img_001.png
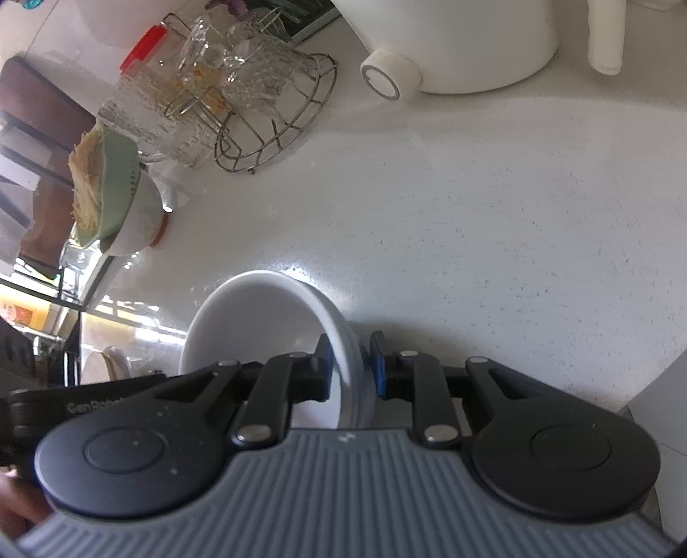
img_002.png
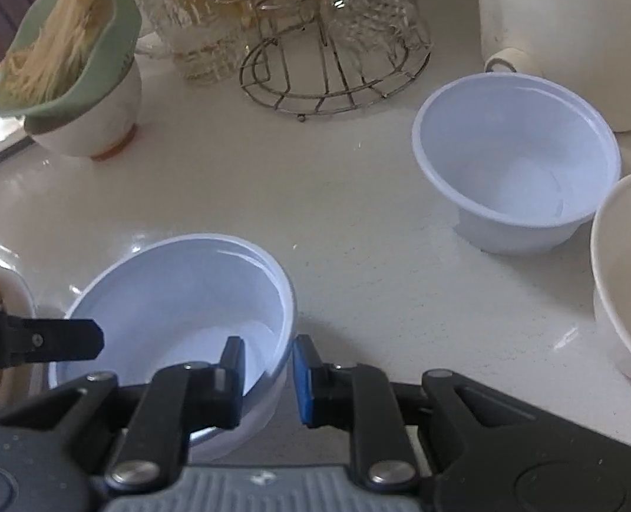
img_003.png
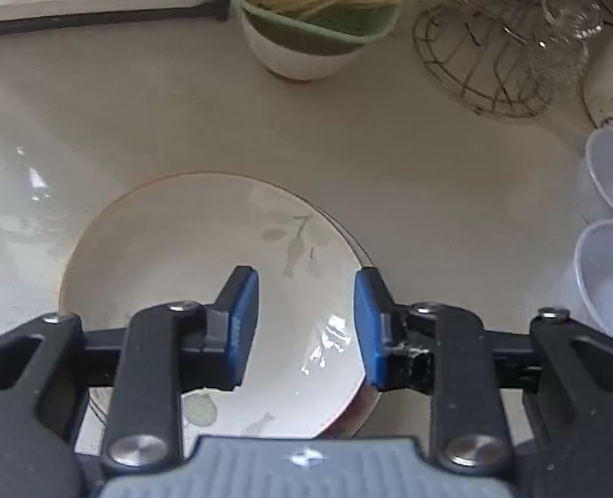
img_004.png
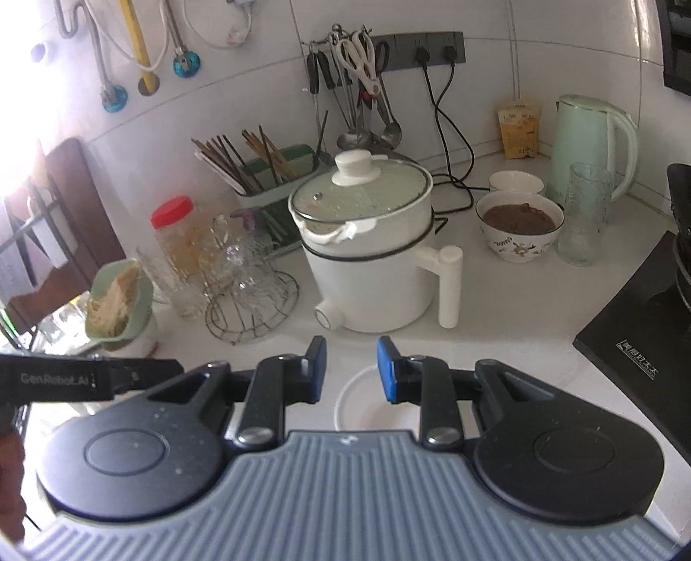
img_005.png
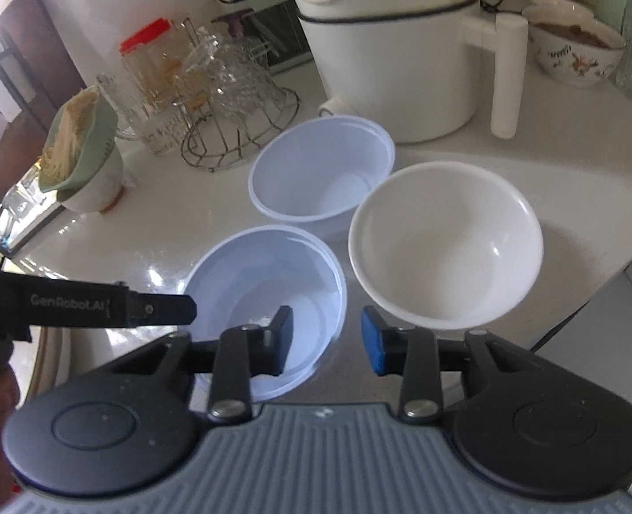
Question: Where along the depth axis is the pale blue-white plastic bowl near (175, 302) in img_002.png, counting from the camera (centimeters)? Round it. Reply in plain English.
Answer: Roughly 20 centimetres from the viewpoint.

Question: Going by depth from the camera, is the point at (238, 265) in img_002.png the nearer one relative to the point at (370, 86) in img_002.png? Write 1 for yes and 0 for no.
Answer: 1

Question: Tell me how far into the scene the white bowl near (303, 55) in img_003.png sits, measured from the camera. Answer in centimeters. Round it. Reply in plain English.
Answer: It's about 42 centimetres away.

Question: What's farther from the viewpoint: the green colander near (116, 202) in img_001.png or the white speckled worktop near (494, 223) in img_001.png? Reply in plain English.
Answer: The more distant is the green colander.

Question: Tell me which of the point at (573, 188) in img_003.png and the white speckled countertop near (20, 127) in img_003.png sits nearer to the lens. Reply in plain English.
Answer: Looks like the white speckled countertop near (20, 127) in img_003.png.

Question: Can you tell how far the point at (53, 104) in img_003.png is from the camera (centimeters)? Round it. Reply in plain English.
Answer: I'd estimate 42 centimetres.

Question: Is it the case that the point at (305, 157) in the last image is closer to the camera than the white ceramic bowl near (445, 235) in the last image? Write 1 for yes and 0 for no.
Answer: 0

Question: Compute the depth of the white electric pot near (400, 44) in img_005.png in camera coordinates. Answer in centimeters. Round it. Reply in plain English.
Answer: Its depth is about 21 centimetres.

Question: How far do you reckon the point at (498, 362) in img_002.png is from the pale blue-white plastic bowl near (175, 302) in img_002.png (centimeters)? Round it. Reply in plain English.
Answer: Best guess: 16 centimetres.

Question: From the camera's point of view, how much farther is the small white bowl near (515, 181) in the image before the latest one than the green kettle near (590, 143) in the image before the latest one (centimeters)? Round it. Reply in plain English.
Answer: The small white bowl near (515, 181) in the image before the latest one sits 15 centimetres further back.

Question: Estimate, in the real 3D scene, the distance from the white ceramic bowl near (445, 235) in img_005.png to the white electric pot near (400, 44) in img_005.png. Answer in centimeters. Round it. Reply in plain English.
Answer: 15 centimetres

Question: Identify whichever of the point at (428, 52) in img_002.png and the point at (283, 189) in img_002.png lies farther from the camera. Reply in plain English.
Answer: The point at (428, 52) in img_002.png is further.

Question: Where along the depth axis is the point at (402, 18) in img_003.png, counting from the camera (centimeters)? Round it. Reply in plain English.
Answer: Maybe 54 centimetres.

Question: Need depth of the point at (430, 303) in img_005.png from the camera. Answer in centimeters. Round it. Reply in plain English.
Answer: About 21 centimetres.

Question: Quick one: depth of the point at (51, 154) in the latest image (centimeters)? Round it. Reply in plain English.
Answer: Depth: 34 centimetres.

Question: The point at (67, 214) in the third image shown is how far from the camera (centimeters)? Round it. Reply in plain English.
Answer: The depth is 39 centimetres.

